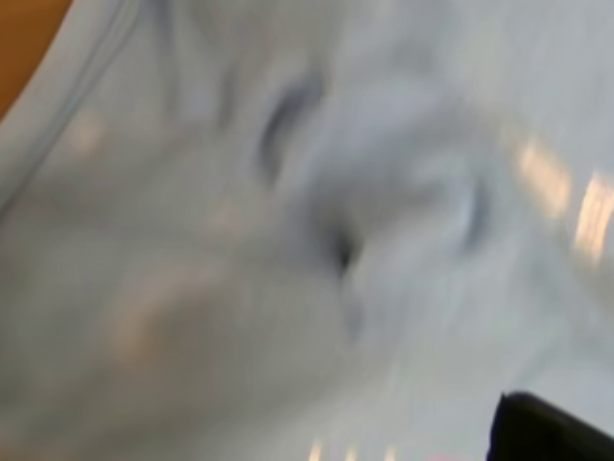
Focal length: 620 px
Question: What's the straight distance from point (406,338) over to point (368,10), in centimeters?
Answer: 11.7

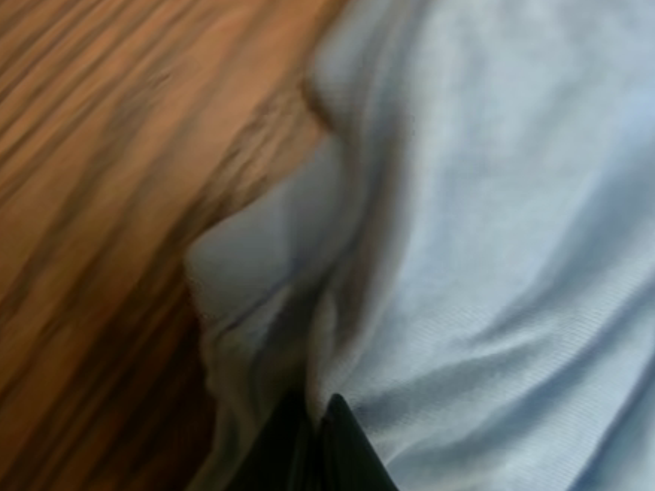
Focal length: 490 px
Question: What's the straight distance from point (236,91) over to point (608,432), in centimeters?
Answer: 12.2

